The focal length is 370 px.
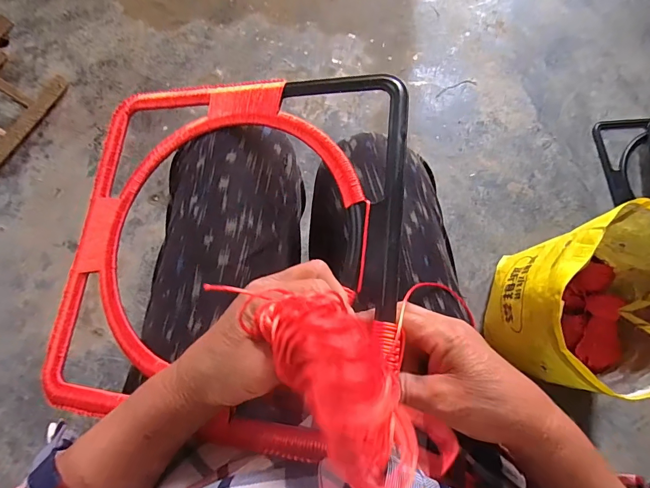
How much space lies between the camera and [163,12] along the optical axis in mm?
964

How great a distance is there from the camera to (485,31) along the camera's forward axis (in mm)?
945

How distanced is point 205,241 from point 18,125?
82.2 centimetres

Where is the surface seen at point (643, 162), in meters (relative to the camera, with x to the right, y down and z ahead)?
(0.714, -0.182, 0.840)

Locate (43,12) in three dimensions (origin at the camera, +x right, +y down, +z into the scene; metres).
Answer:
(-0.738, -0.607, 0.983)

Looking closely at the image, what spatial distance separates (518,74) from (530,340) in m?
0.68

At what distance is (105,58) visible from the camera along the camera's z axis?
3.034ft

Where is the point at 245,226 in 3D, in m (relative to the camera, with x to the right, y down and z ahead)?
(-0.077, -0.017, 0.364)

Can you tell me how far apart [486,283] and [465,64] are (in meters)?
0.55

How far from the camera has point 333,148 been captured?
0.34m

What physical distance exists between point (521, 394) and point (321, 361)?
0.488 feet

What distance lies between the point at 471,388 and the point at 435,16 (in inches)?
39.06

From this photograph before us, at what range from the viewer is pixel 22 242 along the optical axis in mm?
784

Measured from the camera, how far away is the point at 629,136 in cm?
84.5

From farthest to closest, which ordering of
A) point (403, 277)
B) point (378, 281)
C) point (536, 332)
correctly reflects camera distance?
point (536, 332) > point (403, 277) > point (378, 281)

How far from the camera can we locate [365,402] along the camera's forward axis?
20.7 centimetres

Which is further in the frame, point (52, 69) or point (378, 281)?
point (52, 69)

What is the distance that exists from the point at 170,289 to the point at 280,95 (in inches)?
8.49

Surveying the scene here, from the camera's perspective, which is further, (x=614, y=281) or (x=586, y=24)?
(x=586, y=24)

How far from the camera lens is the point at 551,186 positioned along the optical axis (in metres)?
0.83

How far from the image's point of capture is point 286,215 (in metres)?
0.41

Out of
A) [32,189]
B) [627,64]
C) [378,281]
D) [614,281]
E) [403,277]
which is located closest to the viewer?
[378,281]

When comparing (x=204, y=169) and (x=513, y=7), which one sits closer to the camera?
(x=204, y=169)
